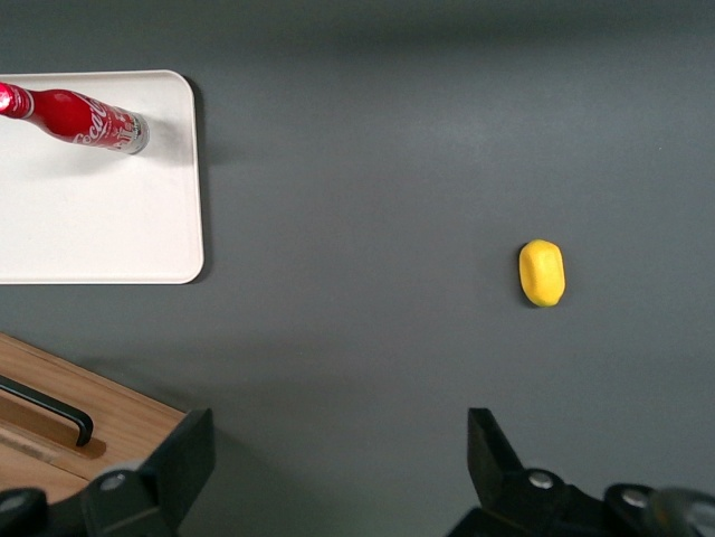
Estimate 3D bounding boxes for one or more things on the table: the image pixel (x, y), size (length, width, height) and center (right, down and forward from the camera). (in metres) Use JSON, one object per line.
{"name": "yellow oblong object", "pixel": [542, 276], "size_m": [0.079, 0.046, 0.039], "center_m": [0.224, 0.006, 0.529]}

